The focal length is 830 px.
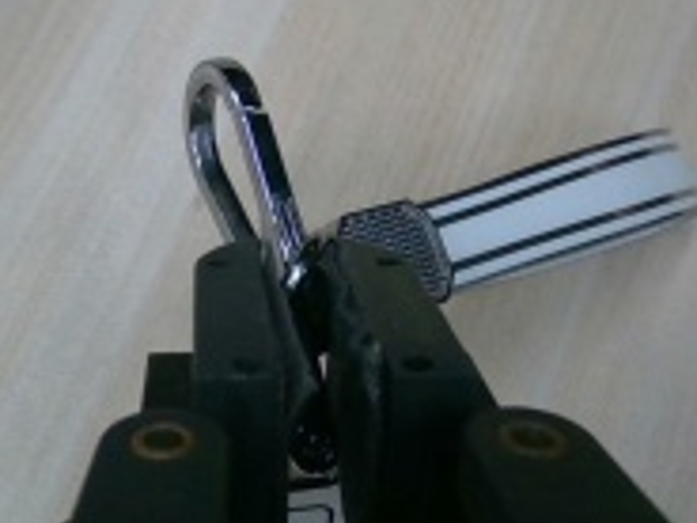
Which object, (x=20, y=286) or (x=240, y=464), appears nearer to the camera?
(x=240, y=464)

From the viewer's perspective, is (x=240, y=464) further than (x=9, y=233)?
No

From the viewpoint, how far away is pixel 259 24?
0.573 feet

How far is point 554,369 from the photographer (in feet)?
0.554

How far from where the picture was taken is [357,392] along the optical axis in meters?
0.087

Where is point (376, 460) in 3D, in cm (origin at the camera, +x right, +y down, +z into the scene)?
(0.2, 1.9, 8.0)

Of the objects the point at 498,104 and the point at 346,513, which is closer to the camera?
the point at 346,513

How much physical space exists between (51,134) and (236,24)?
46 millimetres

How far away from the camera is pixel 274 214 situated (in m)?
0.102

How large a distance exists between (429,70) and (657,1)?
0.164 feet

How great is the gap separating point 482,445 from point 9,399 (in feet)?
0.383

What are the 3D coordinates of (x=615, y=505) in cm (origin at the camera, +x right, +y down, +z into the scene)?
(2.0, 1.9, 6.7)

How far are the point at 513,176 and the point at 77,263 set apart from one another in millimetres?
88

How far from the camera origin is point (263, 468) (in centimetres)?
7.8

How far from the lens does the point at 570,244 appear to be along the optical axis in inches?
6.38

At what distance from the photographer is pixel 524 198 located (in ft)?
0.524

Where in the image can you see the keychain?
(263, 198)

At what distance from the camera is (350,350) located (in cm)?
9.0
